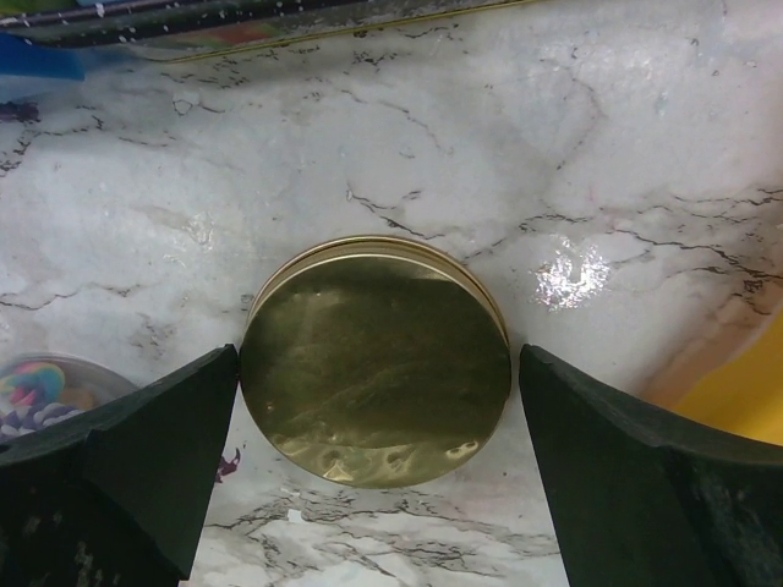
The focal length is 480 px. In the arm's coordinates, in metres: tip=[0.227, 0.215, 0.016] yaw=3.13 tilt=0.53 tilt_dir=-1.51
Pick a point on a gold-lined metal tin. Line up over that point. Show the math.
Gold-lined metal tin: pixel (376, 367)
Going straight down, the gripper lands at: (376, 359)
Gap right in the picture ≈ 0.001 m
Gap up in the picture ≈ 0.001 m
Picture right, in the arm's axes = (cos(yaw), sin(yaw)) = (cos(3.13), sin(3.13)) = (-1.000, 0.012)
Picture up, in the arm's axes = (-sin(yaw), cos(yaw)) = (-0.012, -1.000)
Move = gap right · picture right + gap up · picture up = 0.001 · (-1.000, 0.012) + 0.001 · (-0.012, -1.000) = (-0.001, -0.001) m
Target = tip + move = (0.227, 0.215) + (-0.001, -0.001) = (0.226, 0.214) m
Length of the move = √((-0.001)² + (-0.001)²) = 0.001 m
Lined up to begin with (within 0.02 m)? 0.001 < 0.02, so yes
